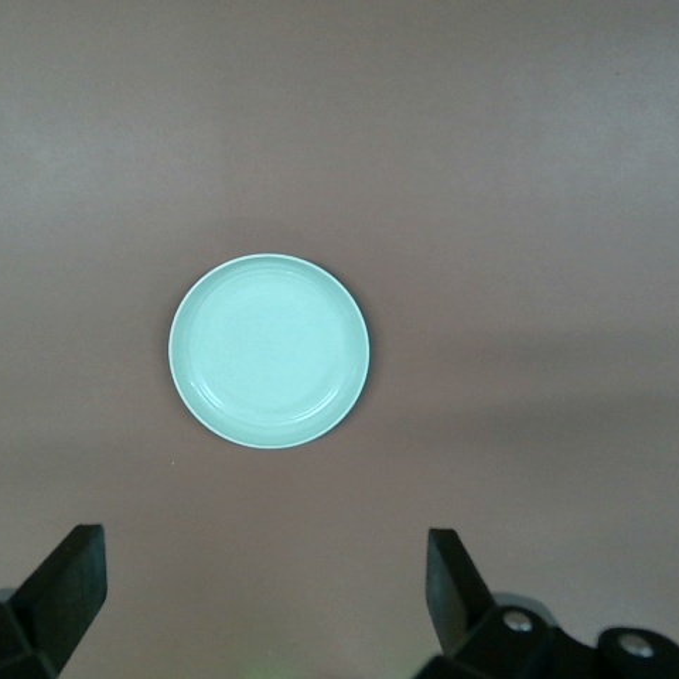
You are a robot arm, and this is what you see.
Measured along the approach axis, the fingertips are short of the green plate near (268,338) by 15.8 in.
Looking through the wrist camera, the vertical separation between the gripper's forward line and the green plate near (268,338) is 0.6 in up.
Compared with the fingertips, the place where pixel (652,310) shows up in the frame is higher.
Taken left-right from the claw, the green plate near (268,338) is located 1.0 in left.
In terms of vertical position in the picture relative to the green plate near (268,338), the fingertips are further down.
